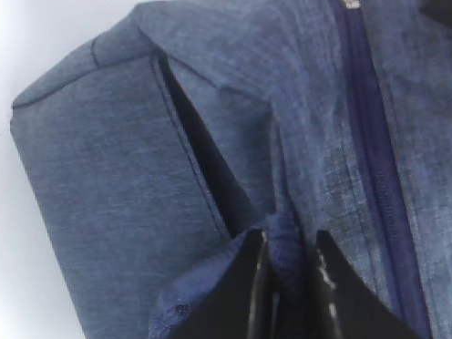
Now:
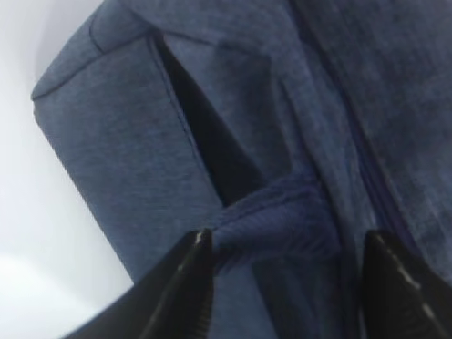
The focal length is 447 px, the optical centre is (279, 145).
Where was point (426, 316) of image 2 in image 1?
on the gripper
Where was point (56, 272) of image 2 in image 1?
[4, 310]
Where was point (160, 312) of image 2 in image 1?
on the gripper
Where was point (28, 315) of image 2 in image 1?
out of view
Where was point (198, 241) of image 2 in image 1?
on the gripper
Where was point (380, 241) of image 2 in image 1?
on the gripper
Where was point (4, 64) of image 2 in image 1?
out of view
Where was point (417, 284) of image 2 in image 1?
on the gripper
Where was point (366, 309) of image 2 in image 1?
on the gripper
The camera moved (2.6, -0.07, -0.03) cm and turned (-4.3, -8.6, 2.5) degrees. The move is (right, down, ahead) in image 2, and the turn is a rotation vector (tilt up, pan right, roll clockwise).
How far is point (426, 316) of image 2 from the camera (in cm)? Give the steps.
Match in image 1: it moves with the camera, so can't triangulate
Depth ~ 7.8 cm
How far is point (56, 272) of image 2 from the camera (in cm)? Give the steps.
Match in image 1: (4, 310)
Lens distortion: small
Corrected for the turn = (4, 310) rotated by (4.3, 8.6, -2.5) degrees = (100, 272)
Shift in x = 100 - 56 = 44 px
Pixels from centre = 100 - 279 = -179 px
Depth = (focal length * move right - pixels from centre * move ahead) / shift = (447 * 2.6 - (-179) * (-0.03)) / 44 = (1162.2 - 5.37) / 44 = 1156.83 / 44 = 26.3 cm
